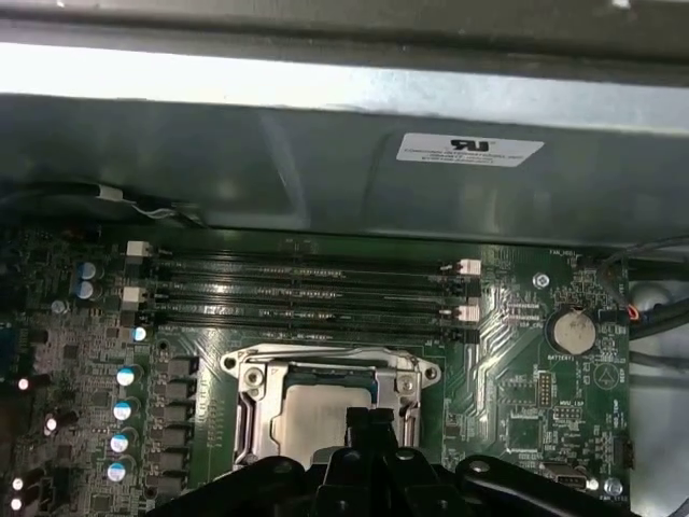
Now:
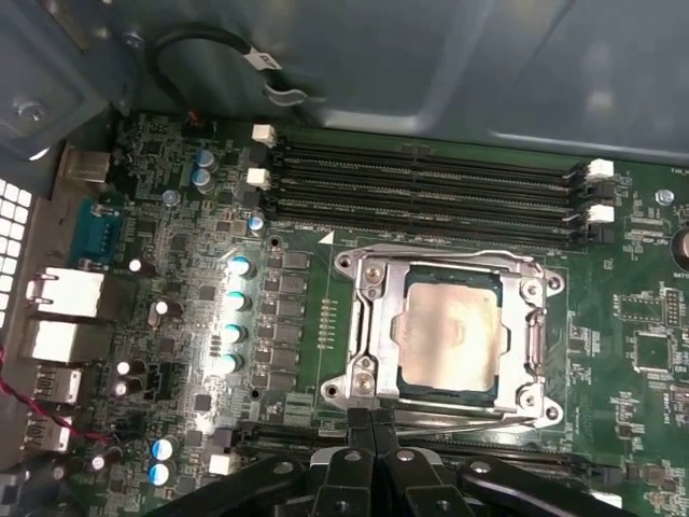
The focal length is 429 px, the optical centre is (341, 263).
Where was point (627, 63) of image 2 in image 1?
[457, 203]
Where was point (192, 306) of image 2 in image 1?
[87, 412]
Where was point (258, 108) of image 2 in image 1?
[136, 217]
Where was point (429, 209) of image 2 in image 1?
[309, 307]
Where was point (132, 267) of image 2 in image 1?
[21, 386]
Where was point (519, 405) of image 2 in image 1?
hidden
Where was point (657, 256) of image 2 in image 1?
[532, 340]
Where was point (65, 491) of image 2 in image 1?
out of view
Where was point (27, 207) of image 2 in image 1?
out of view
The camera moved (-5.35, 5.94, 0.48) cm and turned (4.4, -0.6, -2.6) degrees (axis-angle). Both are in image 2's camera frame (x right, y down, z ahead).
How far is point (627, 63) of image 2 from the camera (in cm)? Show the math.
Same point in image 1: (457, 203)
Lens distortion: small
With the camera's turn undone = (457, 203) rotated by (-4.4, 0.6, 2.6) degrees = (463, 242)
Parallax in y = 242 - 63 = 179 px
Pixels from centre = 242 - 263 = -21 px
Depth = (focal length * move down - pixels from centre * move ahead) / parallax = (429 * 5.94 - (-21) * 0.48) / 179 = (2548.26 - (-10.08)) / 179 = 2558.34 / 179 = 14.3 cm
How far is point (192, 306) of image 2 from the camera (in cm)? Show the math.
Same point in image 1: (87, 412)
Lens distortion: small
With the camera's turn undone = (87, 412) rotated by (-4.4, 0.6, 2.6) degrees = (78, 437)
Parallax in y = 437 - 306 = 131 px
Pixels from centre = 437 - 263 = 174 px
Depth = (focal length * move down - pixels from centre * move ahead) / parallax = (429 * 5.94 - 174 * 0.48) / 131 = (2548.26 - 83.52) / 131 = 2464.74 / 131 = 18.8 cm
